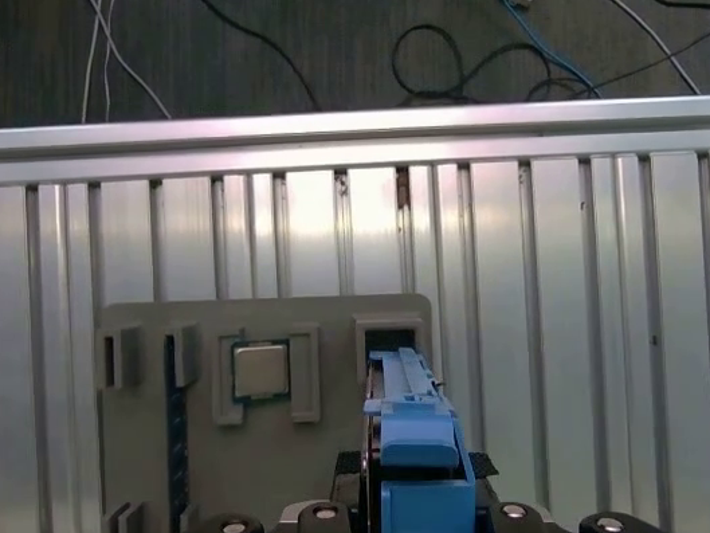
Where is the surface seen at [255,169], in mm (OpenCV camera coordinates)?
(-64, -62, 348)

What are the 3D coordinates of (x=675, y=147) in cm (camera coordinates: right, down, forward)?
(21.1, -7.9, 34.1)

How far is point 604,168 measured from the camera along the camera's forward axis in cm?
34.3

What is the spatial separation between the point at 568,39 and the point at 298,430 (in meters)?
1.182

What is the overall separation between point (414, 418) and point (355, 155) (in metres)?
0.240

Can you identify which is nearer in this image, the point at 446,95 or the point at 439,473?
the point at 439,473

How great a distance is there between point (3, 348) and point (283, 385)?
0.186m

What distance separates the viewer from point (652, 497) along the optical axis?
1.102ft

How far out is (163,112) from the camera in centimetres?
120.6

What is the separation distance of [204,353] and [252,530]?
24.0 cm

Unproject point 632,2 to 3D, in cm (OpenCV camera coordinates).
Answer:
(64.1, -61.1, 120.0)

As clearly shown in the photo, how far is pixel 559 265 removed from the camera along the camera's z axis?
0.343 meters

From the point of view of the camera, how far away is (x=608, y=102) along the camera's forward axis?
0.342 meters

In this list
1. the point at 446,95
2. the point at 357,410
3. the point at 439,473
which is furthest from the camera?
the point at 446,95

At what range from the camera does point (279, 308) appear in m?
0.336

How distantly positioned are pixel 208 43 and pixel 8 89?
463mm

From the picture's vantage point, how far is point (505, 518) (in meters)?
0.110

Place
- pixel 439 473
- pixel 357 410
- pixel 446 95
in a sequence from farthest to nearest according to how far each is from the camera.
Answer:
1. pixel 446 95
2. pixel 357 410
3. pixel 439 473

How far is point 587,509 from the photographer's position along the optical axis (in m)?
0.336

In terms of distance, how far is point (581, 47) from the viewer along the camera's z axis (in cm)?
119.3

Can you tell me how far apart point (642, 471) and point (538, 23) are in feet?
3.683

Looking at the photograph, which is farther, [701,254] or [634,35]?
[634,35]

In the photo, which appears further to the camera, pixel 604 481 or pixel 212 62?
pixel 212 62
